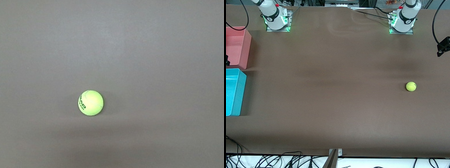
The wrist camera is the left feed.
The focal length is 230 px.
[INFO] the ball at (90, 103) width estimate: 0.067 meters
